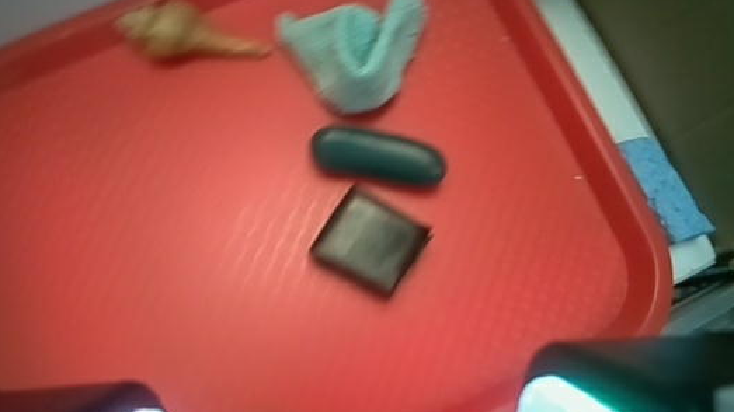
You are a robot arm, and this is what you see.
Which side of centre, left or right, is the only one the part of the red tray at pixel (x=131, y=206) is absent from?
right

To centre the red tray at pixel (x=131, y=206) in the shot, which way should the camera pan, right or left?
left

